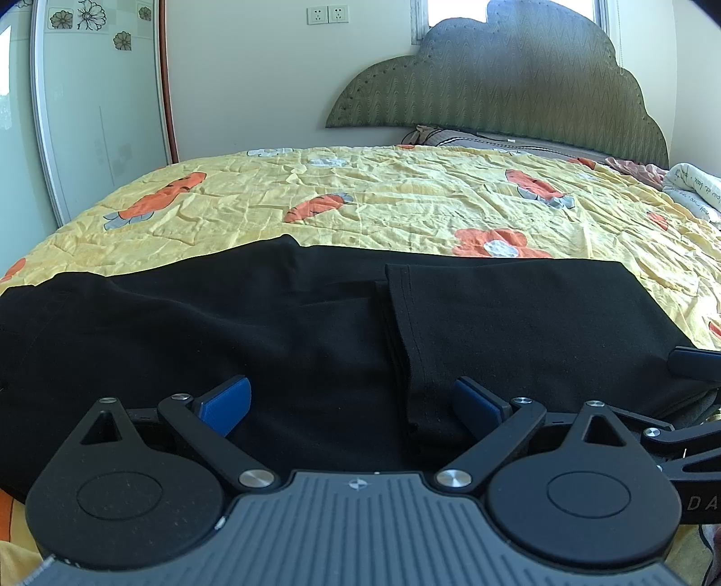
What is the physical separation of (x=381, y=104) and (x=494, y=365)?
1385 millimetres

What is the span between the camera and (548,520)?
44 mm

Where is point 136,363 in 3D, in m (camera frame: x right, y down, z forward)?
(-0.117, 0.032, 0.150)

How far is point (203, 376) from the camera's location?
15.0 cm

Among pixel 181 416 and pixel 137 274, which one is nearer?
pixel 181 416

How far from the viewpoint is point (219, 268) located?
0.230 meters

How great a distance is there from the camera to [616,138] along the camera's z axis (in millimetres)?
1258

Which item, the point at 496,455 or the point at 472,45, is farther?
the point at 472,45

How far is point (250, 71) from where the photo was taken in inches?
45.31

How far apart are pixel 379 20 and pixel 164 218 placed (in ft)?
4.385

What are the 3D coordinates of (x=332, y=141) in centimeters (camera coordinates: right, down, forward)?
(-10.2, -70.3, 135.4)

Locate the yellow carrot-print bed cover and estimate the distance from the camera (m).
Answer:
[405,198], 0.383 m

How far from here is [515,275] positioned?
0.719ft

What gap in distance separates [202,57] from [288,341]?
157.2 cm

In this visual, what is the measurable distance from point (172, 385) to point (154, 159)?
144.4 cm

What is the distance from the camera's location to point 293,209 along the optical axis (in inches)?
14.25

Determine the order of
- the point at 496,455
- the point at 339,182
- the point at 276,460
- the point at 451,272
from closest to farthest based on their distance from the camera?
the point at 496,455 < the point at 276,460 < the point at 451,272 < the point at 339,182

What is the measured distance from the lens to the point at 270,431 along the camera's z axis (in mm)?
132
